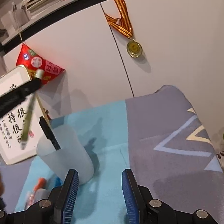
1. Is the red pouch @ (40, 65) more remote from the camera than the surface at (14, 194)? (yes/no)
yes
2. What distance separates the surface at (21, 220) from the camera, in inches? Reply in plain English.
The distance between the lens and the surface at (21, 220) is 2.2 inches.
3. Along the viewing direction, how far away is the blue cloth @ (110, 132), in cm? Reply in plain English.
The blue cloth @ (110, 132) lies at roughly 36.9 centimeters from the camera.
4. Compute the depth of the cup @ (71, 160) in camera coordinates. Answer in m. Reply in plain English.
The camera sees the cup @ (71, 160) at a depth of 0.236 meters.
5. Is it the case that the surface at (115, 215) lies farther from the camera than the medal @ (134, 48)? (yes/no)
no
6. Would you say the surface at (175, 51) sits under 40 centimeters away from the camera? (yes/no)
no
